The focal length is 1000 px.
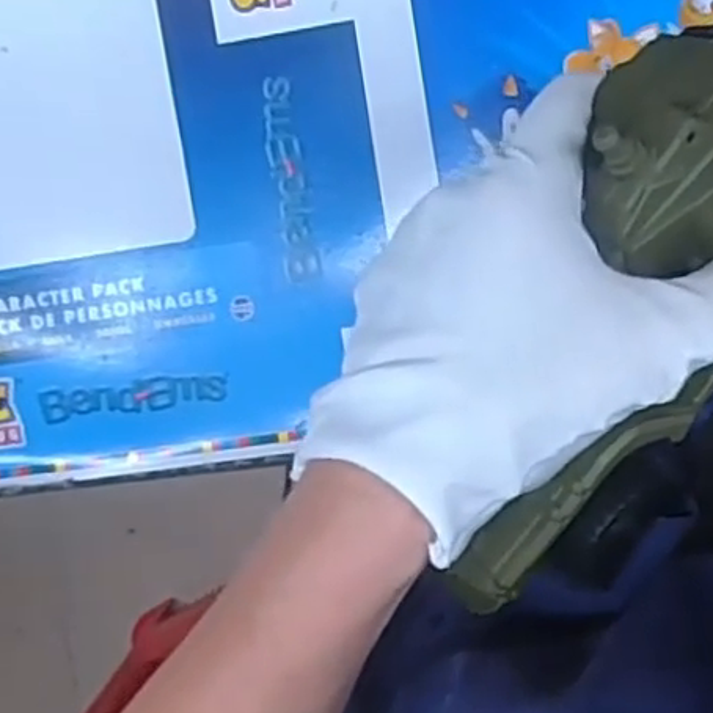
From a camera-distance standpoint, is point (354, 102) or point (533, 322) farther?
point (354, 102)

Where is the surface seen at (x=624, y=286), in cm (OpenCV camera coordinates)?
(7.0, -1.8, 25.3)

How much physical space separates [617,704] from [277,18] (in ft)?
1.196

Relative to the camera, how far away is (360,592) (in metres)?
0.256

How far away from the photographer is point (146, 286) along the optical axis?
0.518m

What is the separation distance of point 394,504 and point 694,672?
84 mm

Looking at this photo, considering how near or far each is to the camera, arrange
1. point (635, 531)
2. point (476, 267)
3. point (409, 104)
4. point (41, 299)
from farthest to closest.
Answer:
point (41, 299) → point (409, 104) → point (635, 531) → point (476, 267)

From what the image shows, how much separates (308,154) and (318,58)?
4.6 centimetres

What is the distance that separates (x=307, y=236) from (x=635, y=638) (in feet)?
0.961

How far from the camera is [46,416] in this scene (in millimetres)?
536

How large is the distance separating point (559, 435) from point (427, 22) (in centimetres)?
28.3

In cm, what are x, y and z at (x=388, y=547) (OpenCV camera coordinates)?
(0.9, 4.7, 25.2)

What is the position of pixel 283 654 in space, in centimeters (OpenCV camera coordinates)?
(-1.8, 7.5, 26.0)

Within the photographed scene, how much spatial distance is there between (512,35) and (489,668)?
11.93 inches

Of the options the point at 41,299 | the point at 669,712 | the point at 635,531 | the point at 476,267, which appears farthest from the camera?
the point at 41,299

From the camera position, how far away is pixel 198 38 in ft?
1.619

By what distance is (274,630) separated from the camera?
26.1 centimetres

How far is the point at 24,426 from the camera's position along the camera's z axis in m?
0.540

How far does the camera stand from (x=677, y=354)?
249 millimetres

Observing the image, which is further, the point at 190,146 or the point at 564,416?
the point at 190,146

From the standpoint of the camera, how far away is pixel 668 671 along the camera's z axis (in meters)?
0.241

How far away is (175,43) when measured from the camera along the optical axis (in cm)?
49.7

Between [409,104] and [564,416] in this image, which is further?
[409,104]
